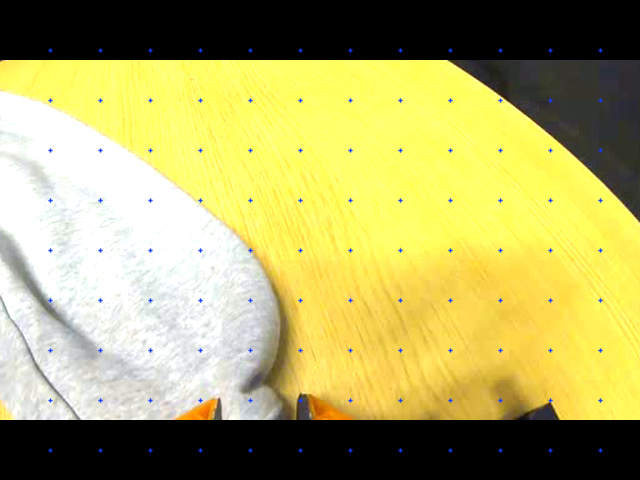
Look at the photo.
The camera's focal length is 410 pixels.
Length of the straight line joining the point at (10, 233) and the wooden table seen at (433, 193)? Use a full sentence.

The real-world distance between the point at (10, 233) and the wooden table seen at (433, 193) is approximately 10.5 inches.

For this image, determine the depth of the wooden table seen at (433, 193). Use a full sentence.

In camera coordinates, the wooden table seen at (433, 193) has a depth of 9.7 inches.

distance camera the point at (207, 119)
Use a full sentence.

In this image, the depth of the point at (207, 119) is roughly 12.0 inches.

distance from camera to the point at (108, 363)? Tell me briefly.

The point at (108, 363) sits 6.0 inches from the camera.

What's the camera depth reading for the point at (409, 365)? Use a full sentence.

From the viewpoint of this photo, the point at (409, 365) is 6.7 inches away.

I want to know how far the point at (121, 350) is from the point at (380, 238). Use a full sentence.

The real-world distance between the point at (121, 350) and the point at (380, 238) is approximately 5.8 inches.

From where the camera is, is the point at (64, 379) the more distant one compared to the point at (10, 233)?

no

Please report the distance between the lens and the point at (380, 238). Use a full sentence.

The point at (380, 238) has a depth from the camera of 8.6 inches.

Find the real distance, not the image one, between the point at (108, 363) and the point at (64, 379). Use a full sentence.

The distance from the point at (108, 363) to the point at (64, 379) is 0.9 inches.

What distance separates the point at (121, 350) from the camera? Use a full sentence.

In camera coordinates, the point at (121, 350) has a depth of 6.2 inches.

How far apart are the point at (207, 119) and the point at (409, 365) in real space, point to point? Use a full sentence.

From the point at (207, 119) to the point at (409, 365) it is 10.1 inches.

